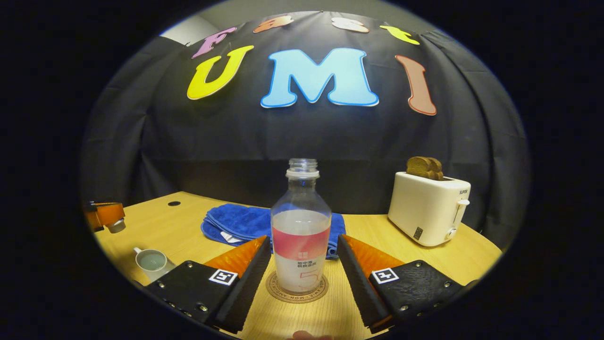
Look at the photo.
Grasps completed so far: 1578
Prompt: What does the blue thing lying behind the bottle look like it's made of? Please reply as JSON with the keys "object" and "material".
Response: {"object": "blue towel", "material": "fabric"}

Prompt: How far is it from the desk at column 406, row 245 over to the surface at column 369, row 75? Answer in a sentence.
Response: The real-world distance between the desk at column 406, row 245 and the surface at column 369, row 75 is approximately 55.7 centimeters.

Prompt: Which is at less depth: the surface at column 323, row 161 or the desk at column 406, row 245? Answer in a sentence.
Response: Comparing how far the surface at column 323, row 161 and the desk at column 406, row 245 are from the camera, the nearer is the desk at column 406, row 245.

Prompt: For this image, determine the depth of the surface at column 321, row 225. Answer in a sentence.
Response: Seen from the camera, the surface at column 321, row 225 lies at a depth of 11.5 centimeters.

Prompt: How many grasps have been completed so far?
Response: 1578 grasps

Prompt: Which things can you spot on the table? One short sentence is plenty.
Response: I can see a bottle on a round coaster, a blue towel, a white toaster with bread in it, a light-coloured cup and an orange object at the left edge.

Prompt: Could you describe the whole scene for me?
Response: A gripper with orange and black fingers reaches toward a clear bottle with a pink and white label on a light wooden table. A blue towel, a white toaster holding bread and a small cup are nearby. Behind them hangs a black curtain decorated with large colourful letters.

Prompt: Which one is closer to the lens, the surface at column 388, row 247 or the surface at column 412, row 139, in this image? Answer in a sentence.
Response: Of the two, the surface at column 388, row 247 and the surface at column 412, row 139, the one nearest the camera is the surface at column 388, row 247.

